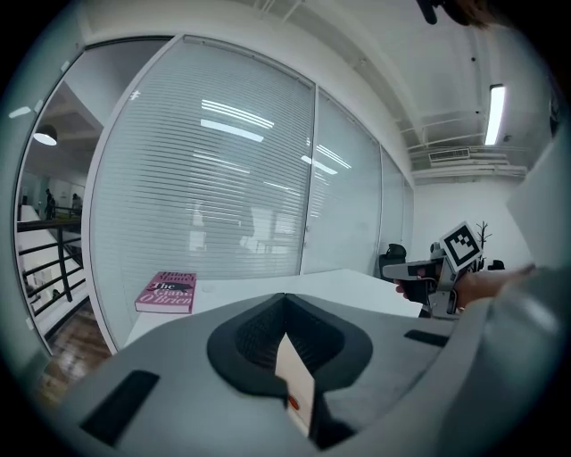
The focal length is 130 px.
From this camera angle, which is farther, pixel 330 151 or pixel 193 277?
pixel 330 151

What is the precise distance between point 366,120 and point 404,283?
186.2 cm

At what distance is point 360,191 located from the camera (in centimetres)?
110.1

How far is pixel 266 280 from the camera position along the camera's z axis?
641 millimetres

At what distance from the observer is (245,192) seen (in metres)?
0.611

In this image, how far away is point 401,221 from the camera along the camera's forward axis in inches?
72.58

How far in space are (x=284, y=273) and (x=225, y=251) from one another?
13.71 inches

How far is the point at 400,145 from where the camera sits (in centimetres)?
195.7

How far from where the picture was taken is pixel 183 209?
0.472m

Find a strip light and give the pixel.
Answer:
(497, 115)

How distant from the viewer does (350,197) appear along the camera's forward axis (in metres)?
1.015

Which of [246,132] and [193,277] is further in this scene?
[246,132]

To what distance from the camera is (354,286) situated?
2.141 ft

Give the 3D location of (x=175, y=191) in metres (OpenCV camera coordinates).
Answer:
(-0.451, -0.149, 0.448)

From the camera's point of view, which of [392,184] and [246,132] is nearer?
[246,132]

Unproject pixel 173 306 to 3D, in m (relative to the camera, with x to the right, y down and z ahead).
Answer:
(-0.305, 0.214, 0.271)

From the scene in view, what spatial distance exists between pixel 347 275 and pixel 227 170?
0.946 m

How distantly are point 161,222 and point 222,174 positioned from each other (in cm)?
33.1
